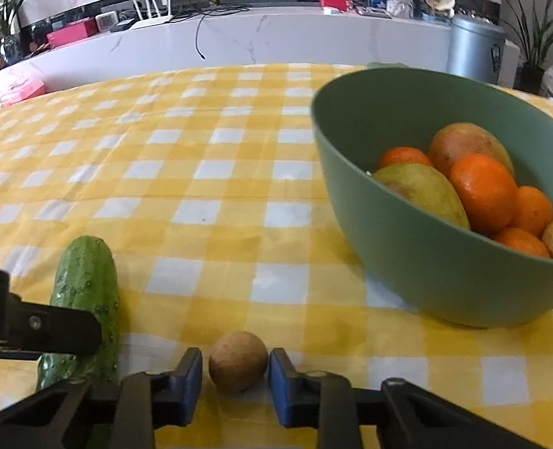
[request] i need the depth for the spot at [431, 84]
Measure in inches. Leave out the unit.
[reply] 9.5
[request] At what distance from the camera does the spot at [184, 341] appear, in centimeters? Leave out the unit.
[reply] 17.1
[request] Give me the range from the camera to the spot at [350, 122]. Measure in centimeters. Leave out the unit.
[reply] 22.4
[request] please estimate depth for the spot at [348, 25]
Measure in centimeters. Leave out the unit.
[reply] 141.6
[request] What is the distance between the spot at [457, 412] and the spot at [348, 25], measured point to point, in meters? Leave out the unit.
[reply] 1.659
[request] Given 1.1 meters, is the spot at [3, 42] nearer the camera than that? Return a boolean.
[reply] false
